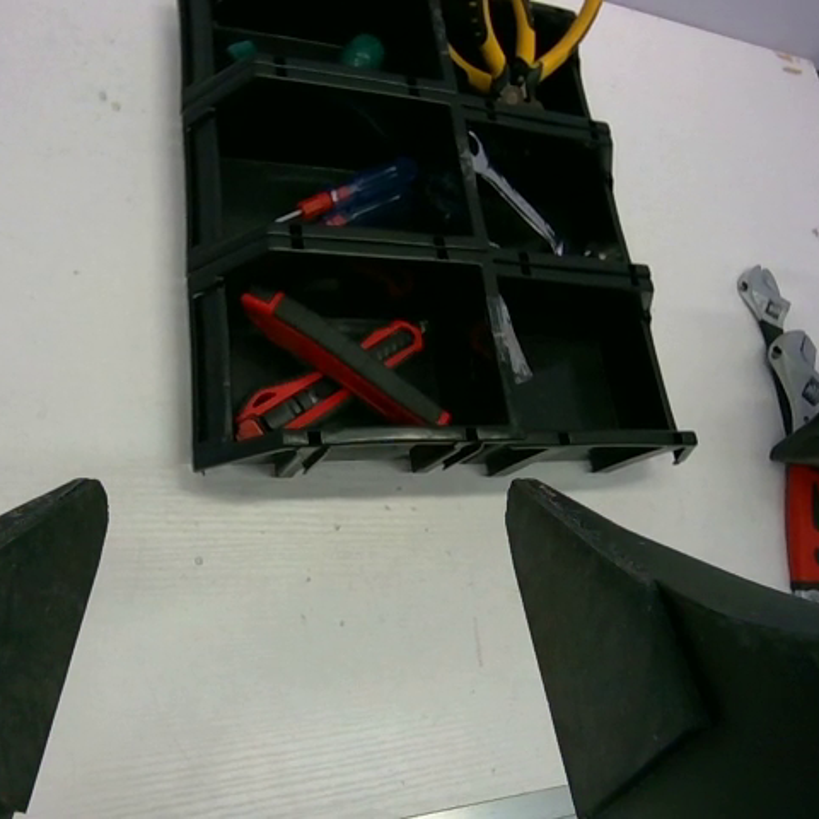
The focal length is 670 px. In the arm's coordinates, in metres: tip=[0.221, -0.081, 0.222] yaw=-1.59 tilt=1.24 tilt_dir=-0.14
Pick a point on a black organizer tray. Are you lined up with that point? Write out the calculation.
Black organizer tray: at (282, 123)
Spot straight below the gripper: (186, 585)
Offset right in the image: about 0.038 m
Offset up in the image: about 0.292 m
Image right, in the arm's axes = (cos(yaw), sin(yaw)) = (cos(-1.59), sin(-1.59)) = (-0.019, -1.000)
Image up, in the arm's axes = (-sin(yaw), cos(yaw)) = (1.000, -0.019)
Move = offset right * image right + offset up * image up = 0.038 * (-0.019, -1.000) + 0.292 * (1.000, -0.019) = (0.291, -0.044) m
Target = tip + move = (0.221, -0.081) + (0.291, -0.044) = (0.512, -0.125) m
Distance to move = sqrt(0.291^2 + (-0.044)^2) = 0.294 m
Lined up (within 0.02 m)? 0.294 >= 0.02, so no
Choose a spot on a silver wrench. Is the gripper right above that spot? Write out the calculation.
Silver wrench: at (480, 157)
Spot straight below the gripper: (186, 585)
Offset right in the image: about 0.175 m
Offset up in the image: about 0.285 m
Image right, in the arm's axes = (cos(yaw), sin(yaw)) = (cos(-1.59), sin(-1.59)) = (-0.019, -1.000)
Image up, in the arm's axes = (-sin(yaw), cos(yaw)) = (1.000, -0.019)
Move = offset right * image right + offset up * image up = 0.175 * (-0.019, -1.000) + 0.285 * (1.000, -0.019) = (0.282, -0.180) m
Target = tip + move = (0.221, -0.081) + (0.282, -0.180) = (0.503, -0.261) m
Distance to move = sqrt(0.282^2 + (-0.180)^2) = 0.335 m
Lined up (within 0.02 m)? 0.335 >= 0.02, so no
